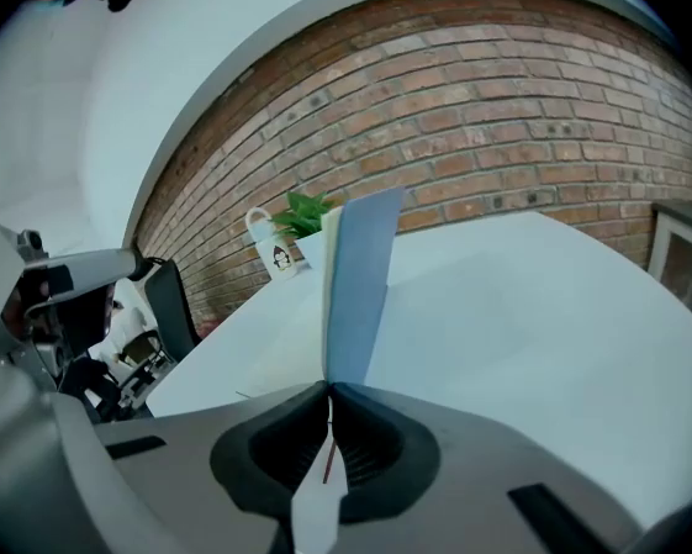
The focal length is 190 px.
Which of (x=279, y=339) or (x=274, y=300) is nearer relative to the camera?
(x=279, y=339)

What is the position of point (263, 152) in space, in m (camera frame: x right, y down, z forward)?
(-0.270, -0.428, 0.532)

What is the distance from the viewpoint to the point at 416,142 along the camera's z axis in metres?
0.427

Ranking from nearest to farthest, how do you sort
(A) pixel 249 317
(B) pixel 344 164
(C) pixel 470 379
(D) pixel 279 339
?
(C) pixel 470 379 → (D) pixel 279 339 → (A) pixel 249 317 → (B) pixel 344 164

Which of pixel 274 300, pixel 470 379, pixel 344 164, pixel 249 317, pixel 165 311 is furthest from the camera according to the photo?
pixel 165 311

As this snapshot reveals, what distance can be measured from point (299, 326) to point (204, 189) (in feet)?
2.681

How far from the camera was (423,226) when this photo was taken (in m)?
0.522

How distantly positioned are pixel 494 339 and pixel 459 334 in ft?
0.117

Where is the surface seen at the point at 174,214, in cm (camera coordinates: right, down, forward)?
(-95.6, -37.4, 77.9)

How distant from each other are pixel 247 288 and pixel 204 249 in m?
0.331

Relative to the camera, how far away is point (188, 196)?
0.699 meters

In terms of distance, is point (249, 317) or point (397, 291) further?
point (249, 317)

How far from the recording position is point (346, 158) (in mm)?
490

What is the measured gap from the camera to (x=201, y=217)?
73.4 centimetres

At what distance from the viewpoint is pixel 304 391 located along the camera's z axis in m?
0.089

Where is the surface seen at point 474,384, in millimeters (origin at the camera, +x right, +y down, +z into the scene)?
(110, 88, 128)

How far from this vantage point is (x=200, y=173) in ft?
2.046

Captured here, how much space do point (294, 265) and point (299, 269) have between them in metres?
0.042

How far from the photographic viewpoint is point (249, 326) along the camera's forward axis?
340mm

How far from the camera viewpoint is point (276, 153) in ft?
1.724

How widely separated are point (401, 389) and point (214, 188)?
92.0cm

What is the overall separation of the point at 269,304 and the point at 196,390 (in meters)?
0.237

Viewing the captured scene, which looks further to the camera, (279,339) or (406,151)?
(406,151)
